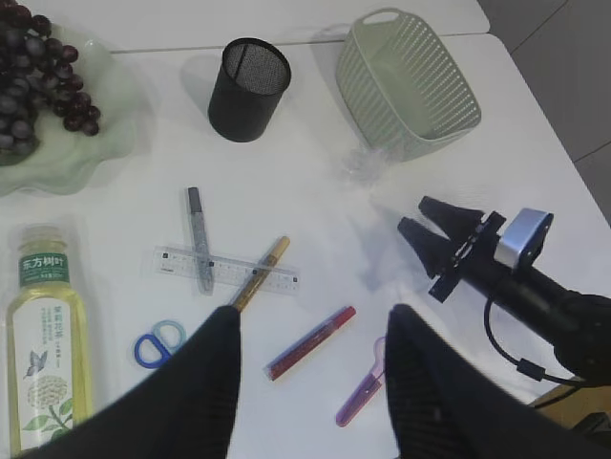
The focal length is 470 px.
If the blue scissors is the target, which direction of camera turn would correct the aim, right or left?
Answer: left
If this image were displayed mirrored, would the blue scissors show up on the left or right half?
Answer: right
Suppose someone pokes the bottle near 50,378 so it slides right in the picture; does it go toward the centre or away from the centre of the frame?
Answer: toward the centre
